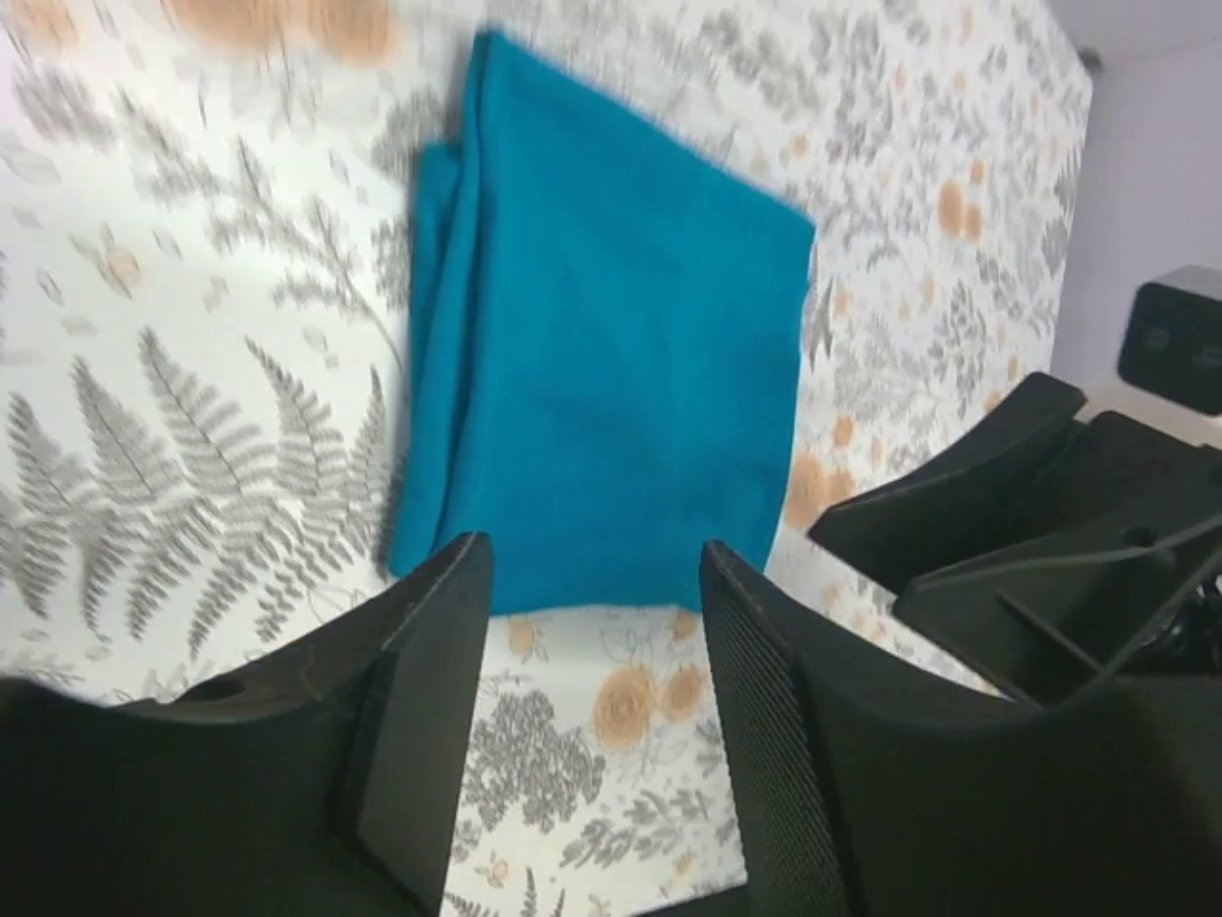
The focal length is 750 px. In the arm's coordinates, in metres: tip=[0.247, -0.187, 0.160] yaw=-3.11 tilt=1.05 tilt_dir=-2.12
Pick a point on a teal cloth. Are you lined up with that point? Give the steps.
Teal cloth: at (608, 291)
Where the gripper would land if lowered straight down: (303, 498)
Offset right in the image ≈ 0.121 m
Offset up in the image ≈ 0.079 m
Image right, in the arm's axes = (cos(yaw), sin(yaw)) = (cos(-3.11), sin(-3.11)) = (-1.000, -0.032)
Image up, in the arm's axes = (-sin(yaw), cos(yaw)) = (0.032, -1.000)
Move = offset right · image right + offset up · image up = 0.121 · (-1.000, -0.032) + 0.079 · (0.032, -1.000) = (-0.118, -0.083) m
Goal = tip + move = (0.247, -0.187) + (-0.118, -0.083) = (0.129, -0.270) m
Length of the move = √((-0.118)² + (-0.083)²) = 0.144 m
Lined up (within 0.02 m)? 0.144 ≥ 0.02, so no
